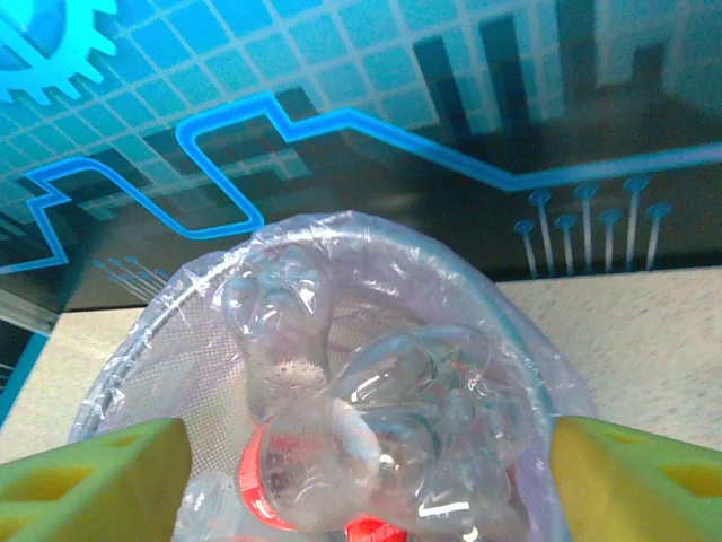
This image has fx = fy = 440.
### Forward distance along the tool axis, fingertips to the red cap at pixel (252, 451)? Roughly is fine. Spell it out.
Nine centimetres

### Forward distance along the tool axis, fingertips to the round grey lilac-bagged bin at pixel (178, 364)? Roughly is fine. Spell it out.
Sixteen centimetres

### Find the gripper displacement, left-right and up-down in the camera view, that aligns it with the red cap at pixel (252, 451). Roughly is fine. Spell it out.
Left: six centimetres, then down: ten centimetres

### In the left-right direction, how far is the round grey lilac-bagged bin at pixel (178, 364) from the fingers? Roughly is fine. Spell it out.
Left: twelve centimetres

